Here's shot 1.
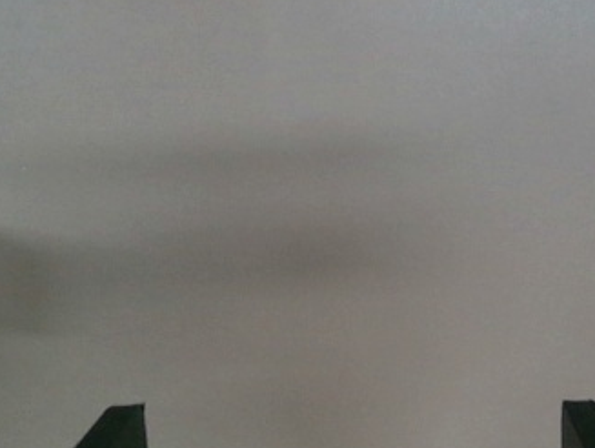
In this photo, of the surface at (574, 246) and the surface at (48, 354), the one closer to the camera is the surface at (574, 246).
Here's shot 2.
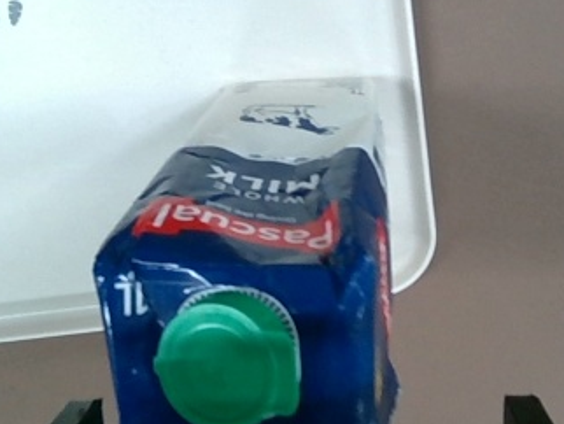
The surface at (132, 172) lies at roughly 36.2 centimeters from the camera.
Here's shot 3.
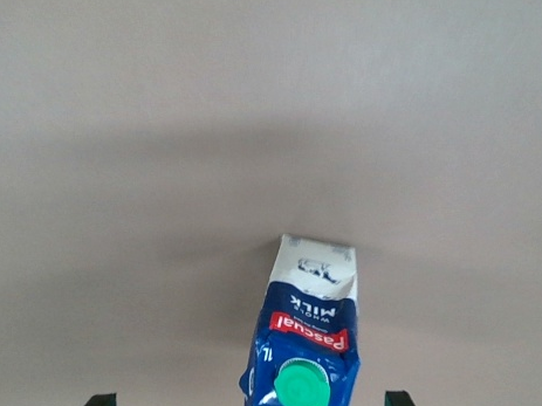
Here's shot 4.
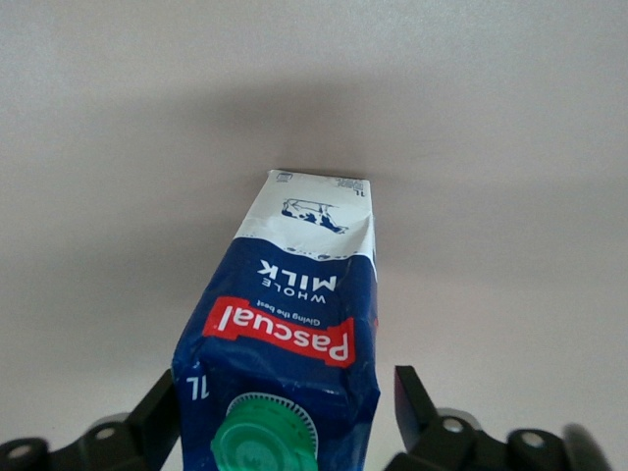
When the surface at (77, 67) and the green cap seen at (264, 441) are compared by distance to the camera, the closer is the green cap seen at (264, 441).
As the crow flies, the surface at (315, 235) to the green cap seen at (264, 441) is 11.4 centimeters.
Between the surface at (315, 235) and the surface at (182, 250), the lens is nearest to the surface at (315, 235).
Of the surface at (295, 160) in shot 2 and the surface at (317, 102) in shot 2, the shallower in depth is the surface at (295, 160) in shot 2.
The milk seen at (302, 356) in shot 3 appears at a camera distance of 29.0 centimeters.
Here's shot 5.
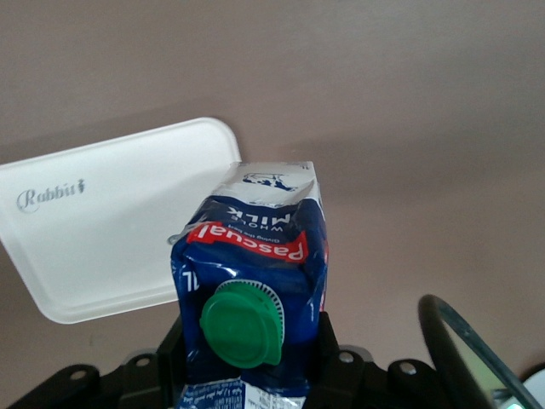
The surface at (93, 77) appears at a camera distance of 35.7 centimeters.
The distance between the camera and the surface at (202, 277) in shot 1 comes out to 67.3 centimeters.
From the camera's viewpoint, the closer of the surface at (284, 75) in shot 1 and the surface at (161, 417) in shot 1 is the surface at (284, 75) in shot 1.
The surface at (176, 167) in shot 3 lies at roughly 45.7 centimeters from the camera.
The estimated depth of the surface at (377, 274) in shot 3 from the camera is 46.1 centimeters.
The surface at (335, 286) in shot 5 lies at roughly 45.7 centimeters from the camera.
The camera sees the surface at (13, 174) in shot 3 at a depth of 47.7 centimeters.
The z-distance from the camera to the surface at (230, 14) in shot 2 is 32.8 centimeters.
